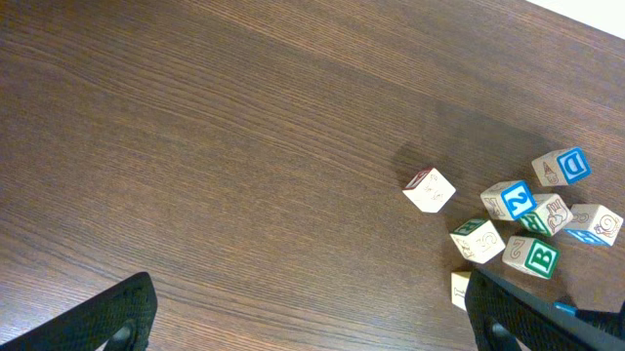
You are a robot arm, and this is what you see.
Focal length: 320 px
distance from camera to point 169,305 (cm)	28.6
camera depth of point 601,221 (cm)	31.1
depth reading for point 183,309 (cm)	28.7
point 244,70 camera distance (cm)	31.4
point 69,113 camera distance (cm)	29.0
